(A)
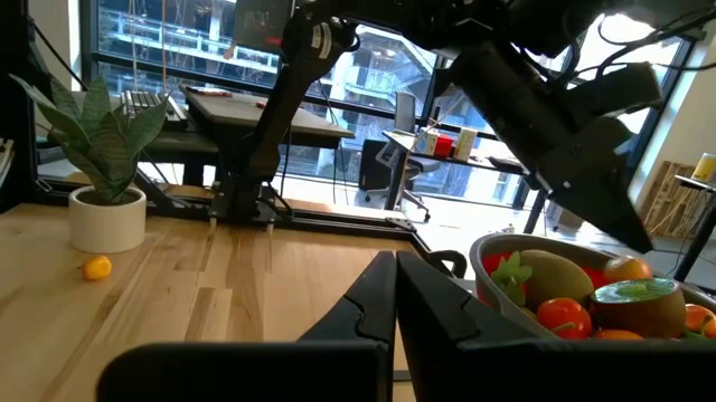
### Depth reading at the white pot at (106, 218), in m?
0.51 metres.

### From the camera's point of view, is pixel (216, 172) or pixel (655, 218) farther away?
Pixel (655, 218).

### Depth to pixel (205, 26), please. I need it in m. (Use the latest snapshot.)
3.20 metres.

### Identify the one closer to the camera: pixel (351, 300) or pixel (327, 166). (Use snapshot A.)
Pixel (351, 300).

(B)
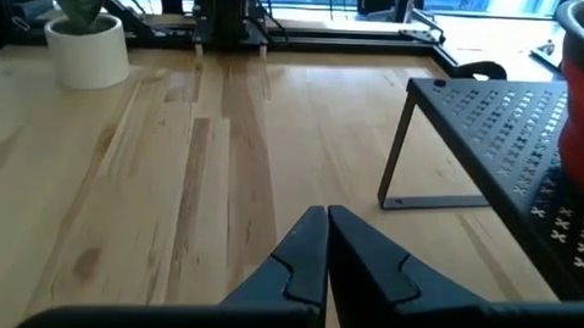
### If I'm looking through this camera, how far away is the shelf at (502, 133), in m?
0.26 metres.

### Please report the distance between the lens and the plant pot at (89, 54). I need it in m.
0.51 metres.

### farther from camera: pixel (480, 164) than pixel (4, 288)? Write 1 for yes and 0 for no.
0

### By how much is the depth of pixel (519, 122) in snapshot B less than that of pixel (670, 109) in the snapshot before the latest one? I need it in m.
3.94 metres.

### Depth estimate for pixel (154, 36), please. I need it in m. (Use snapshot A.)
3.14 metres.

